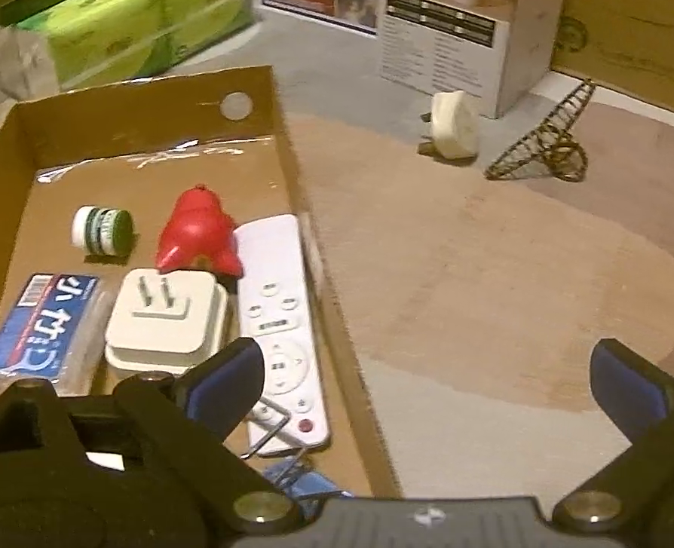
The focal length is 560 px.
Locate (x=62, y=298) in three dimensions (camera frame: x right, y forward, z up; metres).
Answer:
(-0.151, 0.283, -0.017)

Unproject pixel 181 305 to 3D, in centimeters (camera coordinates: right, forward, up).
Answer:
(-8.2, 28.8, -1.8)

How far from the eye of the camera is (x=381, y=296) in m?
0.33

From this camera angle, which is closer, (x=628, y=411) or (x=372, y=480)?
(x=628, y=411)

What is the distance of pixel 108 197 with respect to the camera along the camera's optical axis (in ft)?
1.29

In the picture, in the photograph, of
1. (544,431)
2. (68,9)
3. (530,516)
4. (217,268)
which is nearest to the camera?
(530,516)

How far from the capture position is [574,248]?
1.164 feet

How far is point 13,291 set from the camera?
0.33 m

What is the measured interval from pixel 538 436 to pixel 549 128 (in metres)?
0.24

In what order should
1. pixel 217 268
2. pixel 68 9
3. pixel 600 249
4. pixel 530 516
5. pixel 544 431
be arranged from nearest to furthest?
pixel 530 516 < pixel 544 431 < pixel 217 268 < pixel 600 249 < pixel 68 9

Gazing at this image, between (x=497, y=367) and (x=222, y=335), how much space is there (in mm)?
150

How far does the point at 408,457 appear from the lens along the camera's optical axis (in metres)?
0.26

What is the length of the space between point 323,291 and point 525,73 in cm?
32.5

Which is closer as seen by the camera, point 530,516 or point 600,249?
point 530,516

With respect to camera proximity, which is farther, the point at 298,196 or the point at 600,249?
the point at 600,249

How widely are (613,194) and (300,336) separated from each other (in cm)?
26.7

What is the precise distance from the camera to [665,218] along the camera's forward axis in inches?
14.68

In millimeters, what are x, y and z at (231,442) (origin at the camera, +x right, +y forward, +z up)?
(-54, 269, -84)

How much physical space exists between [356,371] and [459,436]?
8.1 cm

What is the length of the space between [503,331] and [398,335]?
0.200ft

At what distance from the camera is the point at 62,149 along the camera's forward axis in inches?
15.99

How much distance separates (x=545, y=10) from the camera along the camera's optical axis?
44.2 centimetres

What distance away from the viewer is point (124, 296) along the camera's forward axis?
295 millimetres
